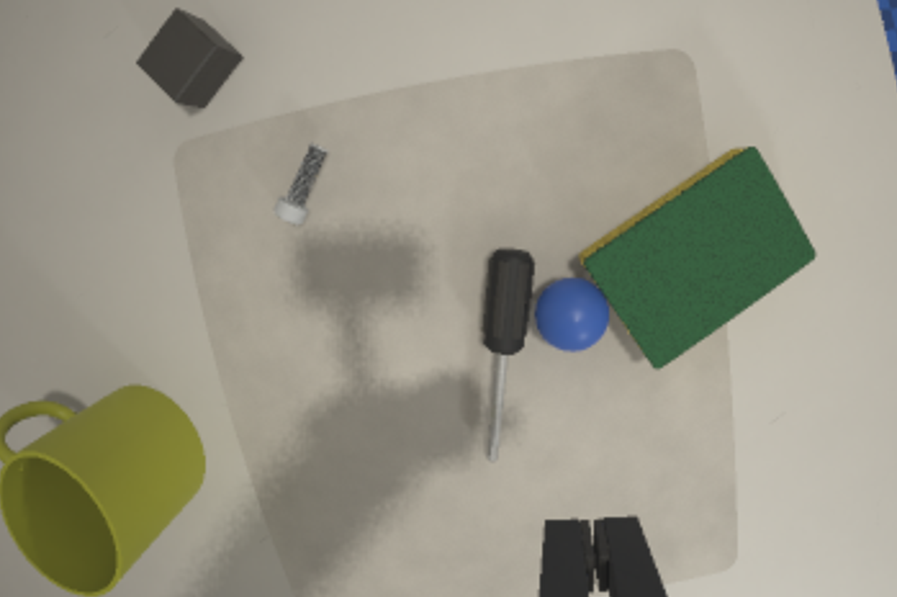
**Question:** in the cam frame, jaws up or down toward the cube at x=188, y=60
**Answer:** up

**Question:** Work out how far the gripper fingertips are from the ball at x=571, y=315. Give it in centimeters. Leave out the unit.
**Answer:** 19.2

**Question:** If I'm the end effector, what's the offset to the sponge at x=700, y=256 from my fingertips (centimeters)? Leave out the unit. Positive means left and down and forward.
**Answer:** (-7.4, -2.7, 20.2)

**Question:** how far from the screwdriver at x=505, y=322 are the gripper tips right now
Give it in centimeters. Leave out the unit.
**Answer:** 20.9

